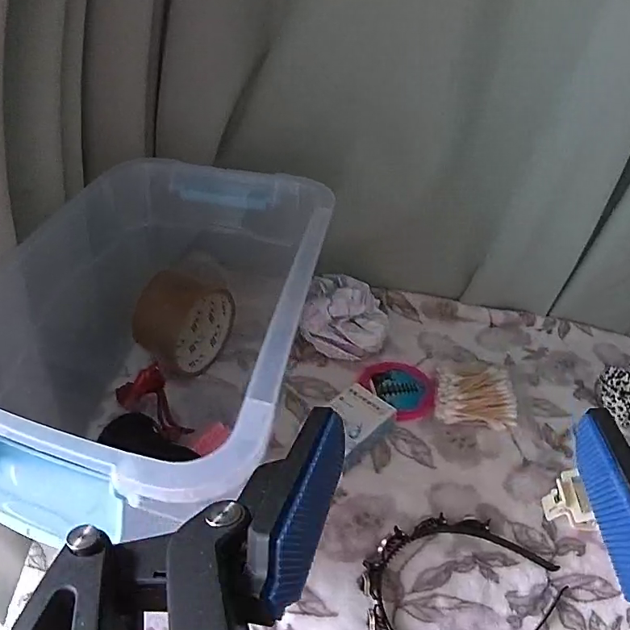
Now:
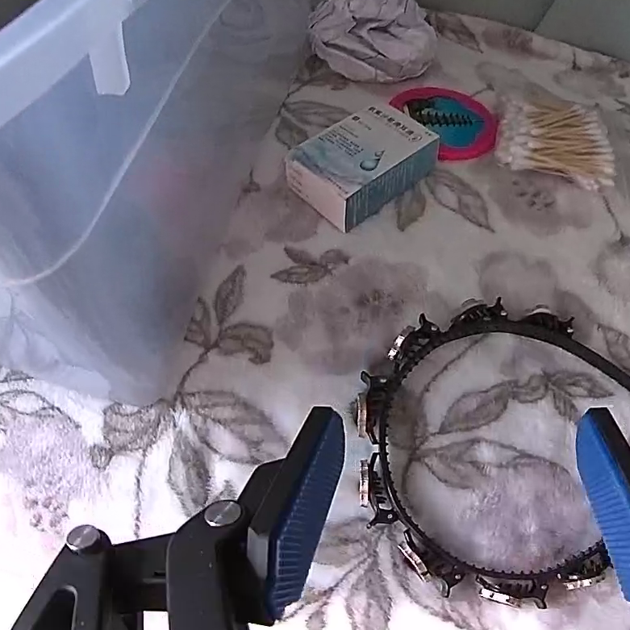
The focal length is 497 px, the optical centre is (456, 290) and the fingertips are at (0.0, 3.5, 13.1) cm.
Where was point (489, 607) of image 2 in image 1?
out of view
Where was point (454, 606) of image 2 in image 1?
out of view
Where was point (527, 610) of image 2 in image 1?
out of view
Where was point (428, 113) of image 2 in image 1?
[387, 384]
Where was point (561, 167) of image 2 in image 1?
[479, 418]
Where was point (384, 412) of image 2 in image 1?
[378, 582]
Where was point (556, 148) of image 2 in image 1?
[474, 406]
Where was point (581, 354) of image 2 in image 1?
[496, 541]
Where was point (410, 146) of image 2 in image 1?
[378, 418]
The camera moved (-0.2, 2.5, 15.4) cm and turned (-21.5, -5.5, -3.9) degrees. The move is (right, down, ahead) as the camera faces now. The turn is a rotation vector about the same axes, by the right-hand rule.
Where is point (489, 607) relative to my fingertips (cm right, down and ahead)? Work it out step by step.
Same point in image 1: out of view, so can't triangulate
Depth ≈ 16.0 cm
Right of the camera ≈ 1.3 cm
Down from the camera ≈ 12.0 cm
From the fingertips = (right, down, depth) − fingertips = (1.3, 12.0, 16.0) − (0.0, 3.5, 13.1) = (1.3, 8.5, 2.9) cm
Would closing now pinch that exact spot? no
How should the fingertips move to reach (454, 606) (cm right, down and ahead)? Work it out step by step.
Same point in image 1: out of view, so can't triangulate
Depth ≈ 15.8 cm
Right of the camera ≈ -0.1 cm
Down from the camera ≈ 11.8 cm
From the fingertips = (right, down, depth) − fingertips = (-0.1, 11.8, 15.8) − (0.0, 3.5, 13.1) = (-0.1, 8.3, 2.7) cm
Would closing now pinch that exact spot? no
